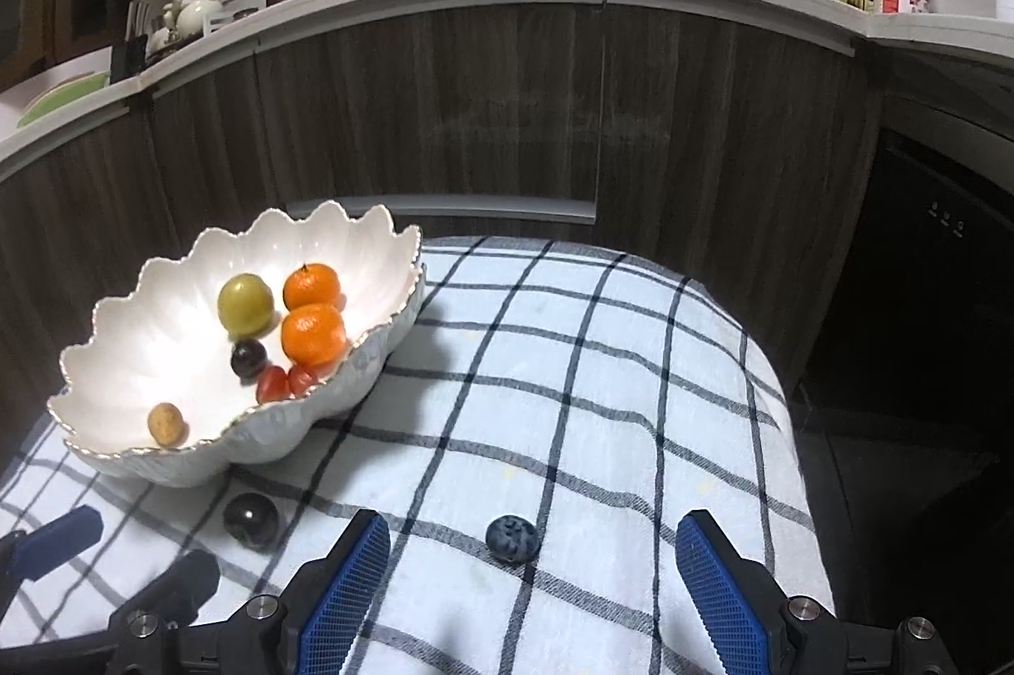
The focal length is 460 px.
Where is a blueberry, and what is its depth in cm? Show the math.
Position in the image: (513, 538)
Opposite edges: (487, 530), (537, 550)
Size in pixels = √((537 - 487)² + (550 - 530)²) = 54 px
Physical size ≈ 2.3 cm
Distance = focal length · physical size / size in pixels = 460 · 2.3 / 54 = 19.6 cm
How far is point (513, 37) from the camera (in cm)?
48.9
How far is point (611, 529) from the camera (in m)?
0.19
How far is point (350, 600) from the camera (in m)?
0.09
